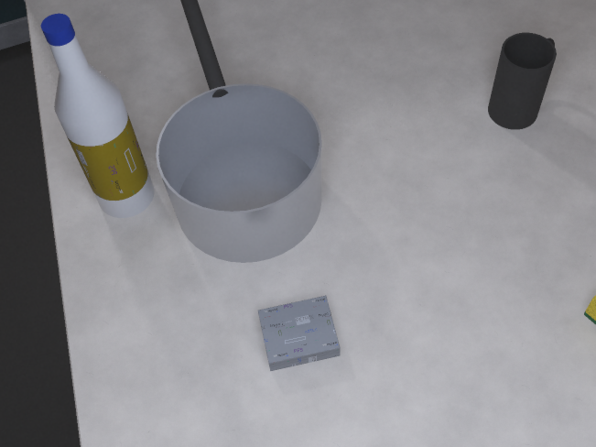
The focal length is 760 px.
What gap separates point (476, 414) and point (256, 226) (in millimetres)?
323

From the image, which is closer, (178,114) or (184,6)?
(178,114)

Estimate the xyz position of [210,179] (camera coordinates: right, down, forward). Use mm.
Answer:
(-119, -60, 1025)

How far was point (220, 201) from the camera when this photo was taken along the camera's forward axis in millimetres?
1003

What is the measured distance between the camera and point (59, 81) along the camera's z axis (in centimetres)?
83.0

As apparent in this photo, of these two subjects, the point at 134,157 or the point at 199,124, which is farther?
the point at 199,124

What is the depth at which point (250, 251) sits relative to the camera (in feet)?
3.06

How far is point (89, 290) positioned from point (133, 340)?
93 millimetres

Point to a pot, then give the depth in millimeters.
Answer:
[240,162], 1038 millimeters

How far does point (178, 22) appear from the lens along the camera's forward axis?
120.5 cm

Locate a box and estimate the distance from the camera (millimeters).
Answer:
(298,332), 871 millimeters

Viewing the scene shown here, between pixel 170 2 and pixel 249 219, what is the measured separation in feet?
1.74

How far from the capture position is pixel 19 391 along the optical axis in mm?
1667

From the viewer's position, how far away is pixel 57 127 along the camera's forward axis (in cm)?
109.5

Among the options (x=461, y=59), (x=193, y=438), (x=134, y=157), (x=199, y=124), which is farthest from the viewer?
(x=461, y=59)

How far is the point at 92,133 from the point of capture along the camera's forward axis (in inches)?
33.80

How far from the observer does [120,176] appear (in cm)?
93.2

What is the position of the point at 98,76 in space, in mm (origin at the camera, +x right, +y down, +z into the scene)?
(-221, -162, 837)

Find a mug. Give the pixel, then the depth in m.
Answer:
(520, 83), 0.976 m

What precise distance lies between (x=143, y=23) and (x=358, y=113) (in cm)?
39.2
